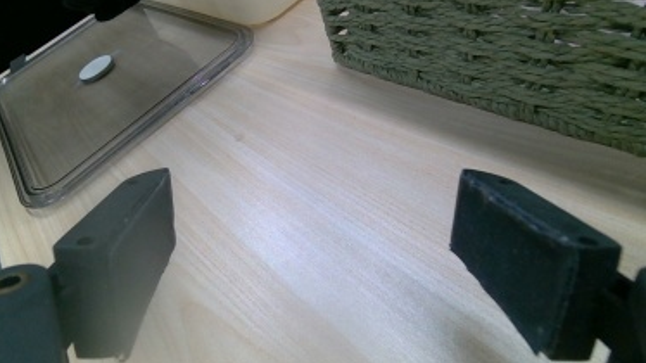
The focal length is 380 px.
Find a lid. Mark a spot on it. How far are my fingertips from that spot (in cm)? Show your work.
Where the fingertips would meet: pixel (308, 186), depth ~ 11.2 cm
Lid: pixel (107, 83), depth ~ 33.4 cm
Forward = object depth - fingertip depth = 33.4 - 11.2 = 22.2 cm
Right of the fingertips ~ -16.2 cm
Down from the fingertips ~ -7.9 cm
Distance = sqrt(forward**2 + right**2 + down**2) = sqrt(22.2**2 + (-16.2)**2 + (-7.9)**2) = 28.6 cm
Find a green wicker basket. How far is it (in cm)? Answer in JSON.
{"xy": [506, 33], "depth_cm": 14.2}
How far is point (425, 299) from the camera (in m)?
0.130
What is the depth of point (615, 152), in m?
0.140
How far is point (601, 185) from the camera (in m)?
0.134
